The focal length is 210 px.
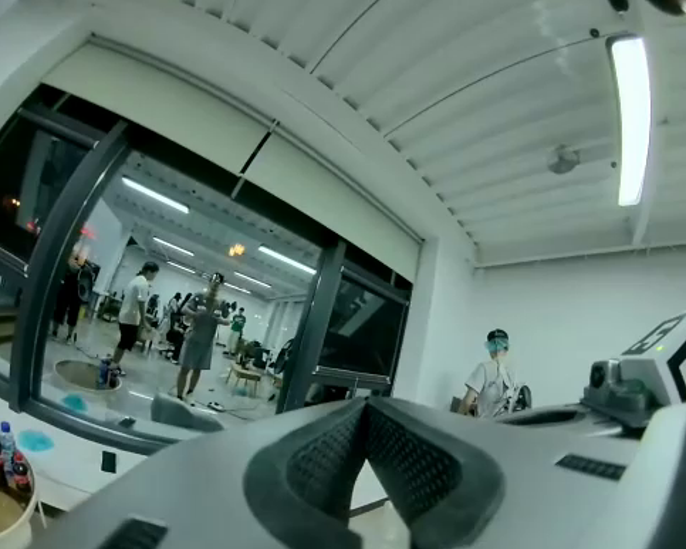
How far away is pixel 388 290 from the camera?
6.054ft

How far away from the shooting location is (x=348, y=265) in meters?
1.622

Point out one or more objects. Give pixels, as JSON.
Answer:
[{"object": "strip light", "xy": [631, 117]}]

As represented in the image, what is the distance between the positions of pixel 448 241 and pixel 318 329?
1597 millimetres

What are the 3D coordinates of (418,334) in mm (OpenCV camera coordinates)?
(665, 532, 1767)

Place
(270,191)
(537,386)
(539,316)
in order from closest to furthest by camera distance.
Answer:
(270,191) → (537,386) → (539,316)

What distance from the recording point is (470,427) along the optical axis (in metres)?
0.060

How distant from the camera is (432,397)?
1653 mm

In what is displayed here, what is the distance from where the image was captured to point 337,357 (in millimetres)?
1501

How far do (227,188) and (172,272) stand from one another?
470.4cm

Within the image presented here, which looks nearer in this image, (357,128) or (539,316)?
(357,128)

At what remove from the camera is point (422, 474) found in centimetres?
5.4

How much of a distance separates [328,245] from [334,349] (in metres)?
0.806

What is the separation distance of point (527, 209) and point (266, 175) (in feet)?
7.297

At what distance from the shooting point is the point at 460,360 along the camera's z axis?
2.038 meters

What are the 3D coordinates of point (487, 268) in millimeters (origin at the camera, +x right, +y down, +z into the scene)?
(1856, -111, 2406)

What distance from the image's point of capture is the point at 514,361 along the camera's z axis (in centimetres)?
174.8

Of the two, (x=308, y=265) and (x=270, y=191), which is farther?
(x=308, y=265)
